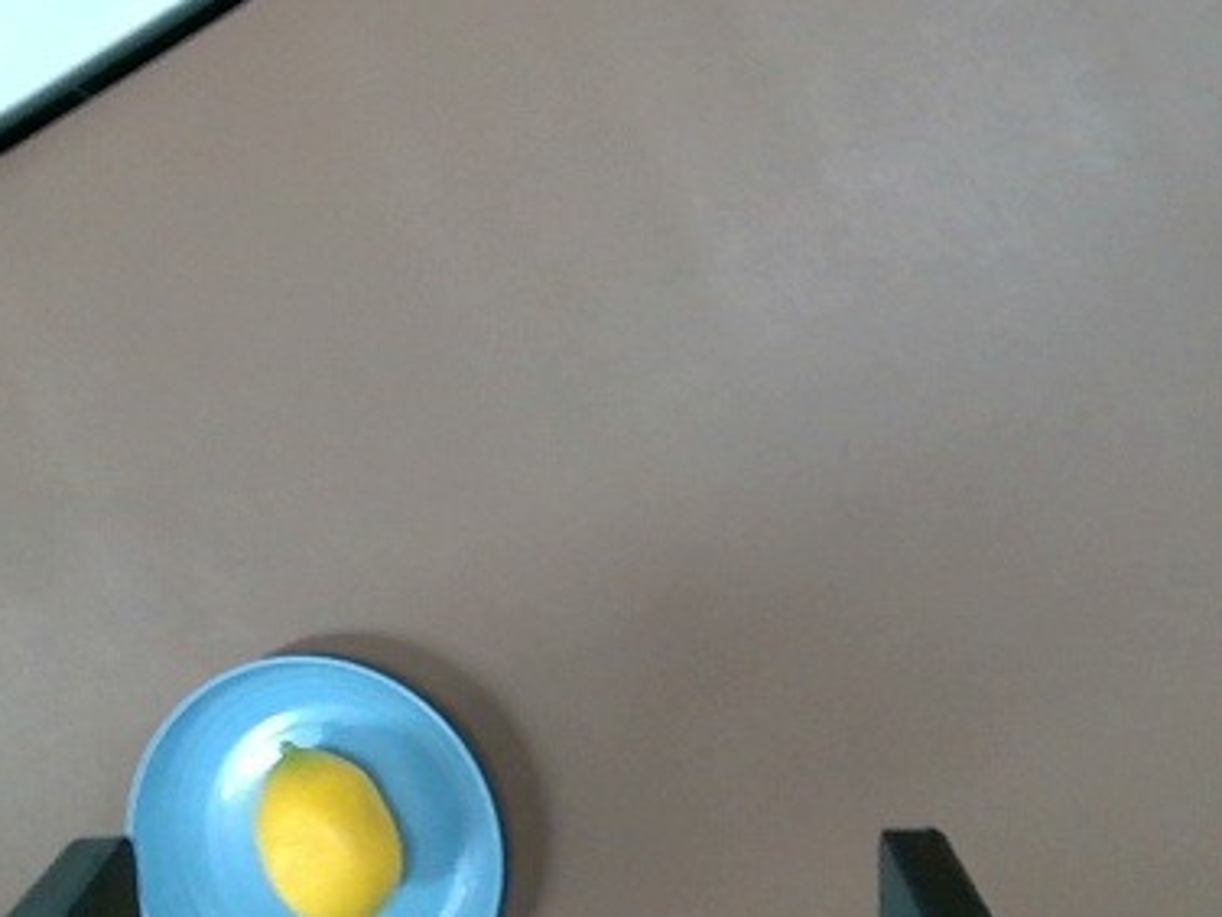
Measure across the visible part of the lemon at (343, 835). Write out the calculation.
Physical span ≈ 6.5 cm
Edge pixels: (258, 835), (398, 835)
Span in the image = 398 - 258 = 140 px
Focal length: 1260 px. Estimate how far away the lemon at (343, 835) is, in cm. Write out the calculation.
Distance from the camera = focal length * physical span / span in the image = 1260 * 6.5 / 140 = 58.5 cm
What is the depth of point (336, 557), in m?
0.650
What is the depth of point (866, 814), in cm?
60.2
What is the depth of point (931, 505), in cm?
59.3
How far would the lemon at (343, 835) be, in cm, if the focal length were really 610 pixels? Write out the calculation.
Distance from the camera = focal length * physical span / span in the image = 610 * 6.5 / 140 = 28.3 cm
